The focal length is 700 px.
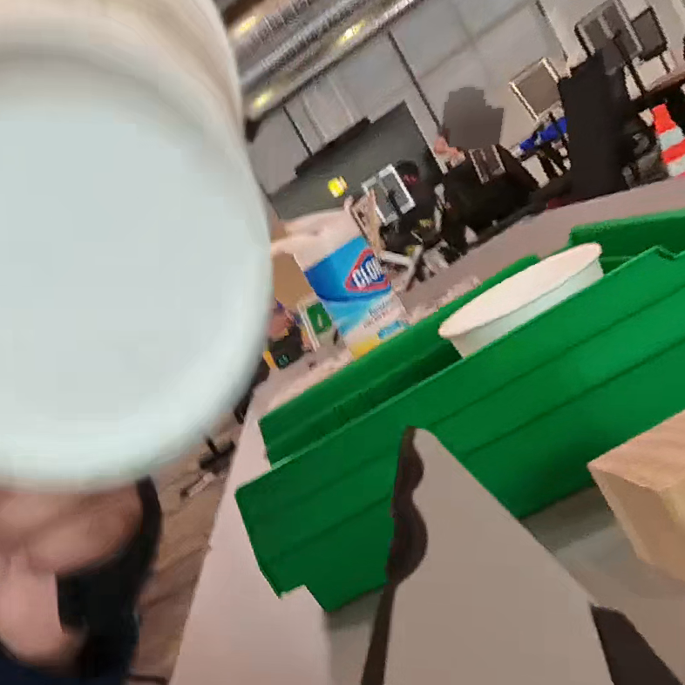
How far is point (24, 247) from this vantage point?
92 millimetres

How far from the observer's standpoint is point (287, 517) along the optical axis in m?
0.410

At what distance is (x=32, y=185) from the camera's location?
90 millimetres

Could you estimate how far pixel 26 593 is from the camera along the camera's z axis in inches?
9.36

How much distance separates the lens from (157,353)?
0.100 m
